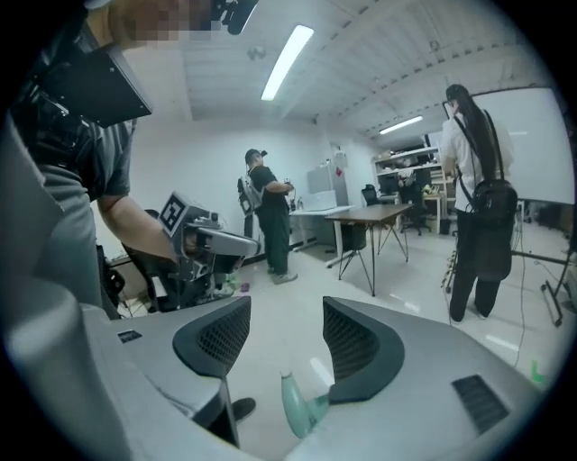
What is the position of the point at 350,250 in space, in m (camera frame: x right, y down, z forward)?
(1.122, 0.435, 2.252)

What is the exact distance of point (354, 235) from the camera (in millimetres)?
2204

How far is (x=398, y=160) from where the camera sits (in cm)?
372.8

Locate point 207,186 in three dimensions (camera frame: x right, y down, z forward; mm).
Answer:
(-1416, -709, 2217)

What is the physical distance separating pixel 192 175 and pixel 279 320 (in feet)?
8.599

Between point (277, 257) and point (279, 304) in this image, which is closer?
point (279, 304)

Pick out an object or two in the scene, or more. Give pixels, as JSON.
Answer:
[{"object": "green handle", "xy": [297, 412]}, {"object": "standing person", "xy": [466, 164]}, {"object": "table", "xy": [378, 216]}]

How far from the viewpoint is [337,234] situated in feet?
6.747

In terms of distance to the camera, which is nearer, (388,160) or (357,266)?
(357,266)

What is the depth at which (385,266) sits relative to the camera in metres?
1.624

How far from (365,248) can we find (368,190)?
6.689 ft

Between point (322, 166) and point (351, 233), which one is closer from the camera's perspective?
point (351, 233)

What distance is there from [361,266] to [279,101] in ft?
11.416

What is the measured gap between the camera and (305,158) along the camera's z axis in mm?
2971

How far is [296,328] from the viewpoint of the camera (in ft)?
3.432

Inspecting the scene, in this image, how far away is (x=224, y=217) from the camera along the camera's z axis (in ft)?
7.808

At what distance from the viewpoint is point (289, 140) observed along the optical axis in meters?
2.791

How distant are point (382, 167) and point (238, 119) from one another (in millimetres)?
4666
